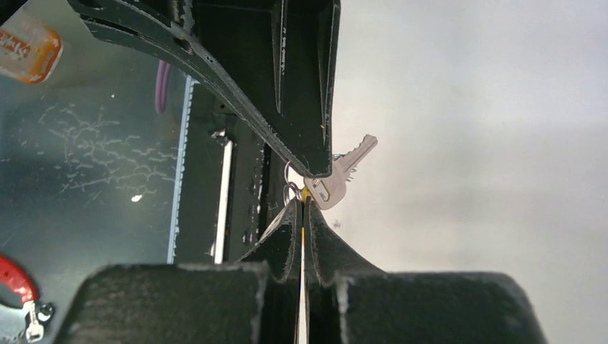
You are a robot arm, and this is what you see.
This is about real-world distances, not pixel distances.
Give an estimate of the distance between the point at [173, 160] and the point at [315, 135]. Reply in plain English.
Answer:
Somewhere around 369 mm.
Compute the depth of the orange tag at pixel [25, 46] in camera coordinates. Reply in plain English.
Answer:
436 mm, roughly.
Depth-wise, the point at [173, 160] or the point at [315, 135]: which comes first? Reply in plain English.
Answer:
Should be the point at [315, 135].
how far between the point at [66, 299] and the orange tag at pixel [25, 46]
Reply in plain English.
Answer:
That's roughly 367 mm.
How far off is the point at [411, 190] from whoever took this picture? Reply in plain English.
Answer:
Somewhere near 418 mm.
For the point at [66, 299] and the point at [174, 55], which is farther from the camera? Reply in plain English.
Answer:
The point at [66, 299] is the farther one.
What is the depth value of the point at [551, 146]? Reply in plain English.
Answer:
Around 408 mm.
